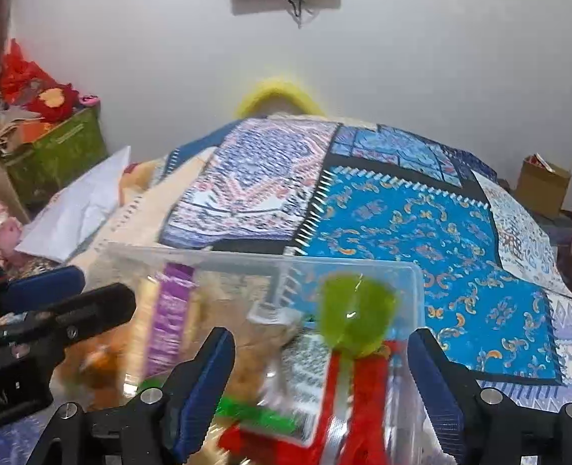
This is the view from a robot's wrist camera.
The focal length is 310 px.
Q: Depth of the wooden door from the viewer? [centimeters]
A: I can't answer that: there isn't a wooden door in the photo.
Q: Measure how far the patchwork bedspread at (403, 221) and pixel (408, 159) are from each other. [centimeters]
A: about 12.9 cm
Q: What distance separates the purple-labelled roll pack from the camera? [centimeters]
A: about 17.1 cm
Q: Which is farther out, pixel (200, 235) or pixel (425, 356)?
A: pixel (200, 235)
